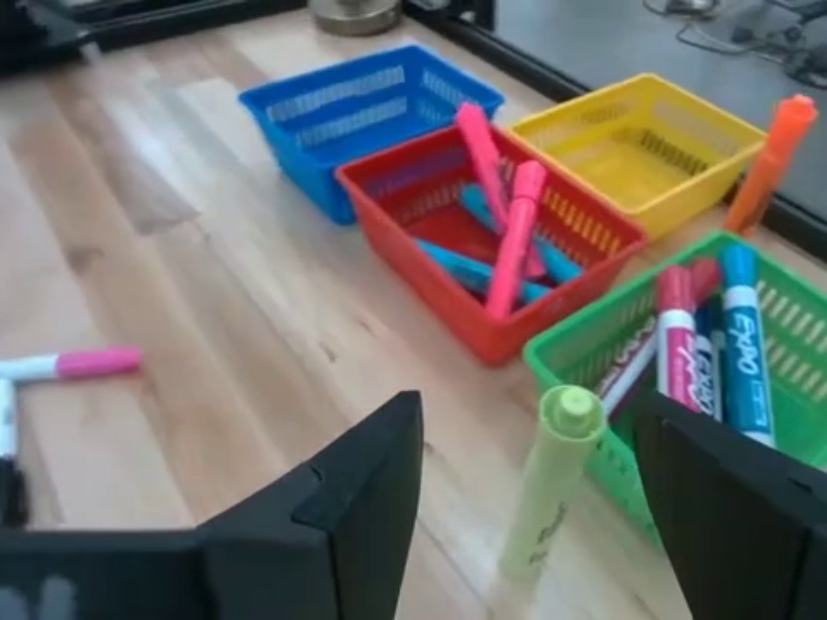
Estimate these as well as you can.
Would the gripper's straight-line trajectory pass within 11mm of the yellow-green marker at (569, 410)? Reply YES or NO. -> NO.
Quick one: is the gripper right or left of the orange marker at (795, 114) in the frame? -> Left.
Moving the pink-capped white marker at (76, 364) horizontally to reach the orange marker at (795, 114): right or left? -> Right.
